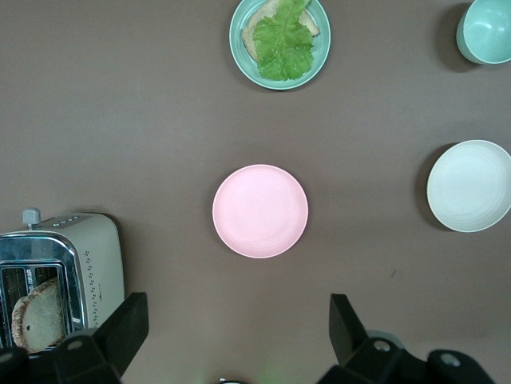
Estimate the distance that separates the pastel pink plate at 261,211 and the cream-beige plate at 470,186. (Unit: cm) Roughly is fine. roughly 46 cm
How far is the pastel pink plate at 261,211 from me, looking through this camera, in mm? The camera is 665 mm from the pastel pink plate at 261,211.
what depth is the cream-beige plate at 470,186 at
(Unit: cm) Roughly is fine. Roughly 67 cm from the viewpoint.
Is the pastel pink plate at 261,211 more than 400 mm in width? Nope
